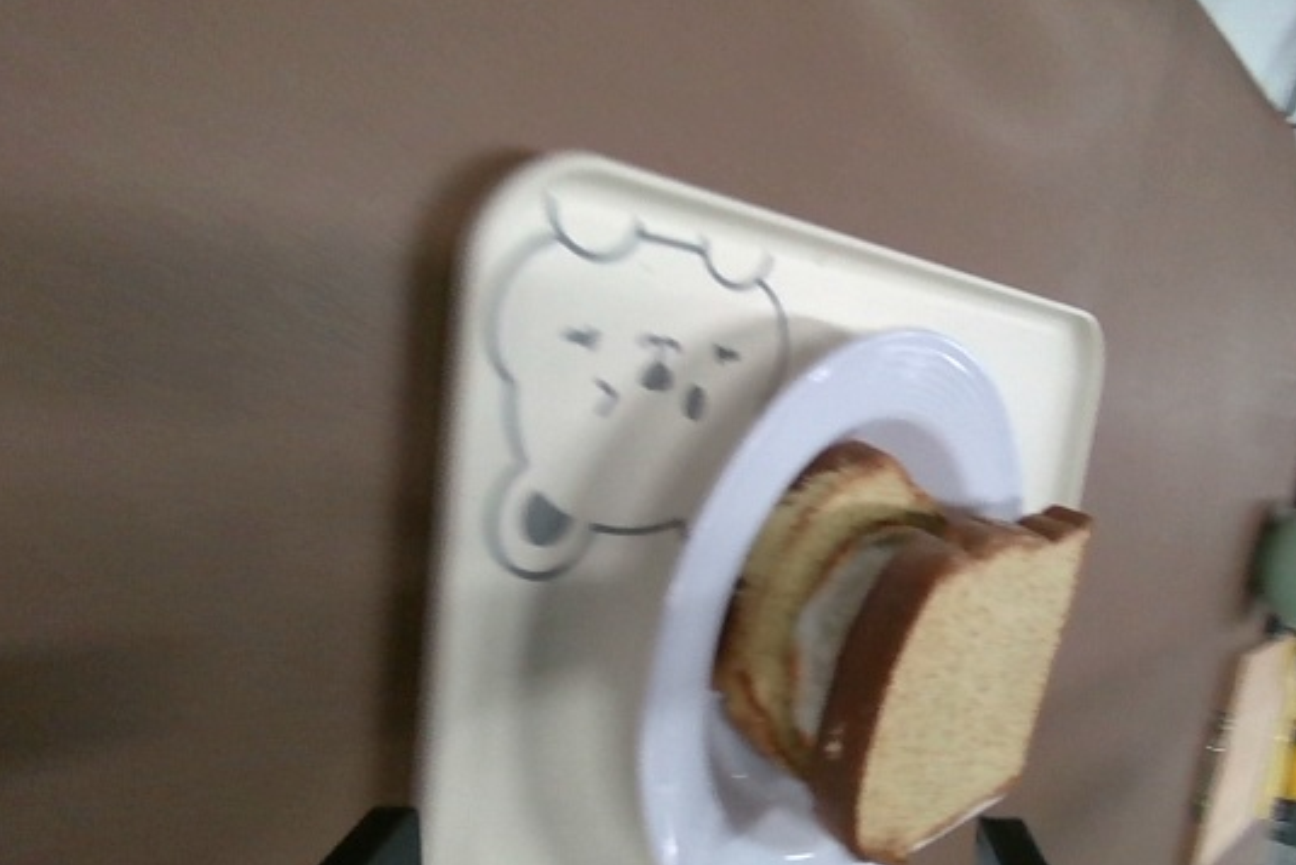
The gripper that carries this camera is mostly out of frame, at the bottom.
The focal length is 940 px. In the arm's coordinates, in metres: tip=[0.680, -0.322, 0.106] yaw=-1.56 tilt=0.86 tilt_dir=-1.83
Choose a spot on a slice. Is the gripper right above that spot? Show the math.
Slice: pixel (948, 655)
Where the gripper would land: (393, 680)
Offset right in the picture ~ 0.139 m
Offset up in the picture ~ -0.021 m (measured parallel to the ground, though from here the point appears above the landing spot)
Picture right, in the arm's axes = (cos(yaw), sin(yaw)) = (cos(-1.56), sin(-1.56)) = (0.011, -1.000)
Picture up, in the arm's axes = (-sin(yaw), cos(yaw)) = (1.000, 0.011)
Move = offset right * picture right + offset up * picture up = 0.139 * (0.011, -1.000) + (-0.021) * (1.000, 0.011) = (-0.019, -0.139) m
Target = tip + move = (0.680, -0.322) + (-0.019, -0.139) = (0.661, -0.461) m
Distance to move = sqrt((-0.019)**2 + (-0.139)**2) = 0.140 m
Lined up (within 0.02 m)? 0.140 >= 0.02, so no
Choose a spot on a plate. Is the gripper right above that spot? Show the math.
Plate: pixel (747, 858)
Where the gripper would land: (393, 680)
Offset right in the picture ~ 0.098 m
Offset up in the picture ~ -0.097 m
Picture right, in the arm's axes = (cos(yaw), sin(yaw)) = (cos(-1.56), sin(-1.56)) = (0.011, -1.000)
Picture up, in the arm's axes = (-sin(yaw), cos(yaw)) = (1.000, 0.011)
Move = offset right * picture right + offset up * picture up = 0.098 * (0.011, -1.000) + (-0.097) * (1.000, 0.011) = (-0.096, -0.099) m
Target = tip + move = (0.680, -0.322) + (-0.096, -0.099) = (0.584, -0.421) m
Distance to move = sqrt((-0.096)**2 + (-0.099)**2) = 0.138 m
Lined up (within 0.02 m)? 0.138 >= 0.02, so no
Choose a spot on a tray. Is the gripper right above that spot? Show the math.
Tray: pixel (640, 308)
Where the gripper would land: (393, 680)
Offset right in the picture ~ 0.084 m
Offset up in the picture ~ 0.084 m
Picture right, in the arm's axes = (cos(yaw), sin(yaw)) = (cos(-1.56), sin(-1.56)) = (0.011, -1.000)
Picture up, in the arm's axes = (-sin(yaw), cos(yaw)) = (1.000, 0.011)
Move = offset right * picture right + offset up * picture up = 0.084 * (0.011, -1.000) + 0.084 * (1.000, 0.011) = (0.085, -0.083) m
Target = tip + move = (0.680, -0.322) + (0.085, -0.083) = (0.765, -0.405) m
Distance to move = sqrt(0.085**2 + (-0.083)**2) = 0.119 m
Lined up (within 0.02 m)? 0.119 >= 0.02, so no
